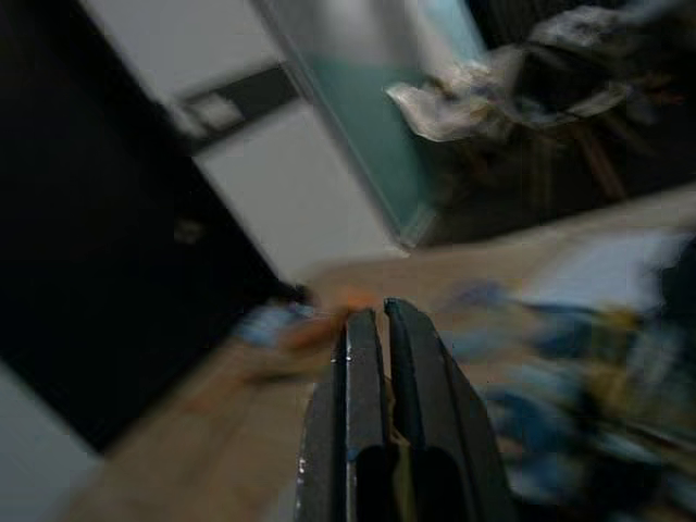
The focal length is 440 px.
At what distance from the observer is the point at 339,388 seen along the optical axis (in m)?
0.083

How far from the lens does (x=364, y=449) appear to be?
68 millimetres

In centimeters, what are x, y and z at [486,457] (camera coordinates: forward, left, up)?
(7.1, -2.2, -3.2)

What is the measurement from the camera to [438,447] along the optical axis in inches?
2.69

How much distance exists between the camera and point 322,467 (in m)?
0.071

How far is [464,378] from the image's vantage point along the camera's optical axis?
8.5cm

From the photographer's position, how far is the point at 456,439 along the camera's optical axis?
70 mm

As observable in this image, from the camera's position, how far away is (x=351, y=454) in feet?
0.223

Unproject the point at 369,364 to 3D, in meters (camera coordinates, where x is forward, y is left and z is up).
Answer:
(0.087, -0.004, -0.021)

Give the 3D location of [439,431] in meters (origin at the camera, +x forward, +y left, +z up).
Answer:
(0.070, -0.015, -0.028)

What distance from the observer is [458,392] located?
0.080 m

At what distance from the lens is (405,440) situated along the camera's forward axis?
2.75 inches
